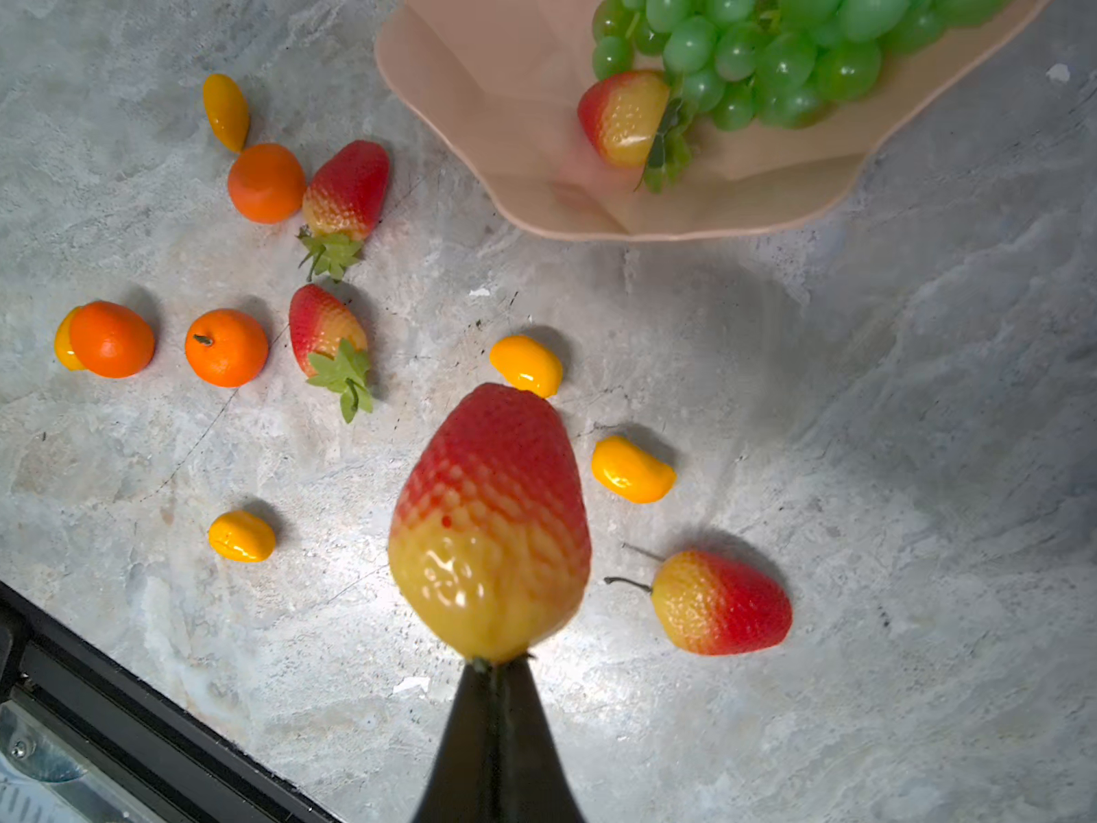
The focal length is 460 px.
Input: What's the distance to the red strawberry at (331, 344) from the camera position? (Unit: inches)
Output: 9.5 in
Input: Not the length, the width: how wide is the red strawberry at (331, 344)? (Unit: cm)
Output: 3.7 cm
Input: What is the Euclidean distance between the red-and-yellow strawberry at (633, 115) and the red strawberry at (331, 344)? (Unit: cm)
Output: 17.5 cm
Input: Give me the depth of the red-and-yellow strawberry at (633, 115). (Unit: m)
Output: 0.205 m
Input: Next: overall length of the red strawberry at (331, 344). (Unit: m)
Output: 0.073 m
